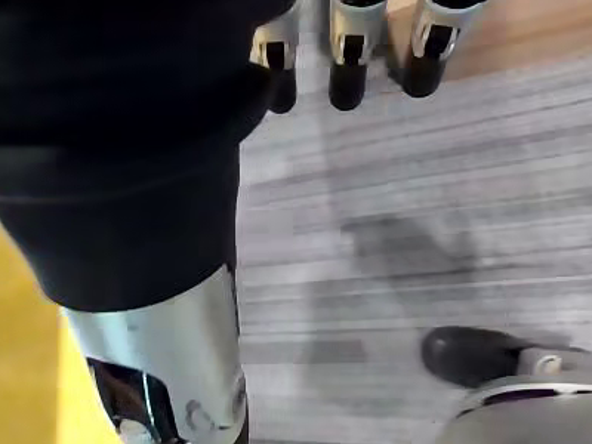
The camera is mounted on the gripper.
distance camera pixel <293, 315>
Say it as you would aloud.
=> six hundred thirty-eight millimetres
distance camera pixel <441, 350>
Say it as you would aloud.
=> five hundred sixty-six millimetres
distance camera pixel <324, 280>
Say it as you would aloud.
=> six hundred twenty-nine millimetres
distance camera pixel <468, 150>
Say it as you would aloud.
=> five hundred eighty-five millimetres
